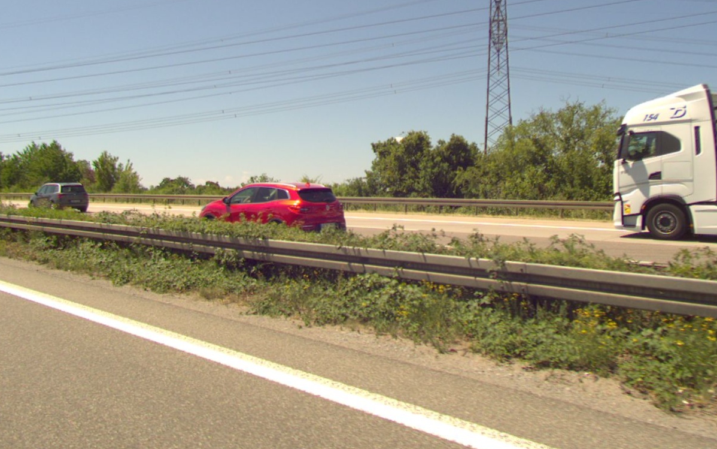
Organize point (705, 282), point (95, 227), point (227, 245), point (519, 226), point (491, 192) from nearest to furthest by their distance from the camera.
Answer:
1. point (705, 282)
2. point (227, 245)
3. point (95, 227)
4. point (519, 226)
5. point (491, 192)

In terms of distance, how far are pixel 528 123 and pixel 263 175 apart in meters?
21.0

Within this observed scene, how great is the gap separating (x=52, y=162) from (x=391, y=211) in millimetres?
75569

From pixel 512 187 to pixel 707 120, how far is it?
14.2 meters

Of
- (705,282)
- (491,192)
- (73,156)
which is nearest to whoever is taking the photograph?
(705,282)

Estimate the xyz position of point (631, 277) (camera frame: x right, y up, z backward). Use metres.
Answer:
(2.33, -0.43, -5.18)

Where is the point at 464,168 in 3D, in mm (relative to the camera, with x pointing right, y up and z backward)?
(5967, 3087, -33590)

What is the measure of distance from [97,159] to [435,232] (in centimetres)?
5960

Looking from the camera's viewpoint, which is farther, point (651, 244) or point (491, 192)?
point (491, 192)

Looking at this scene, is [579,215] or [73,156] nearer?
[579,215]

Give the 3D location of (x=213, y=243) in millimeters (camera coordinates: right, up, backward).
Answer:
(-2236, -273, -9281)

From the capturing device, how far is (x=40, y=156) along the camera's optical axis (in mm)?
76264

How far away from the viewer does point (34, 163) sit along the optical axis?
254 feet

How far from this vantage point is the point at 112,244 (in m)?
11.5

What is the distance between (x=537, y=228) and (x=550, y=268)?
14.9 m

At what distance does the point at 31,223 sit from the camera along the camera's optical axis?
14.1m

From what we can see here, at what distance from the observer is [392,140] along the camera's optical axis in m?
36.6

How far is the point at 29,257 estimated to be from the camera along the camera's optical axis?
12.5 m

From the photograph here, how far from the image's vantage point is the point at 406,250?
7.11 meters

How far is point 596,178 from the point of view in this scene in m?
29.0

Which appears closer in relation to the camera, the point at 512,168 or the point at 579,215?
the point at 579,215

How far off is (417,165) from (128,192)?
3402cm

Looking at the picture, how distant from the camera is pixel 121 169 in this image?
60.4 m
